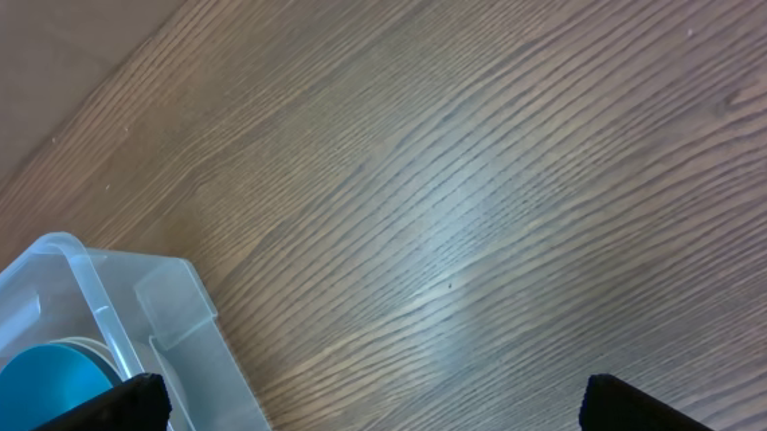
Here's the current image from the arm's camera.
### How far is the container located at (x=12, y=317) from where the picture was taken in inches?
About 14.5 inches from the camera.

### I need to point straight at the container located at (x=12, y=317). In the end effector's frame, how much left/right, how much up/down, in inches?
It's 12.0 inches to the left and 5.6 inches down.

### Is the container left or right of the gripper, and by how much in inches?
Roughly 12.0 inches to the left for the container.

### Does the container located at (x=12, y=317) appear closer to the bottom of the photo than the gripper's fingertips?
No.

